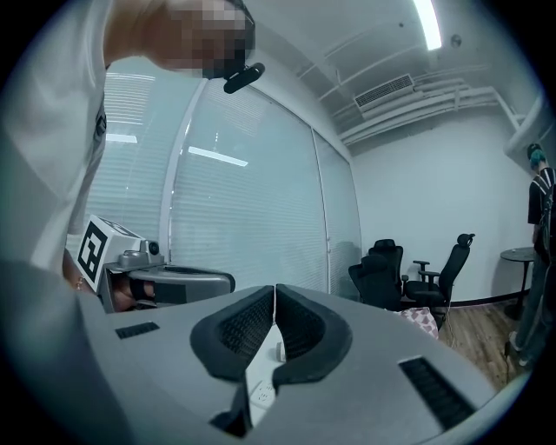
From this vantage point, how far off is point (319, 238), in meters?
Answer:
Approximately 1.03m.
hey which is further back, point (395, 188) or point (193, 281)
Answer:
Point (395, 188), it's more distant.
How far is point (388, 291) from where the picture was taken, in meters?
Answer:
Somewhere near 0.97m.
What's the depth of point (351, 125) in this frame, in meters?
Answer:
Roughly 1.89m.
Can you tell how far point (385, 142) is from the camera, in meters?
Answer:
The depth is 1.70m.
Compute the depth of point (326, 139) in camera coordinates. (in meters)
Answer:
The camera is 1.49m from point (326, 139).
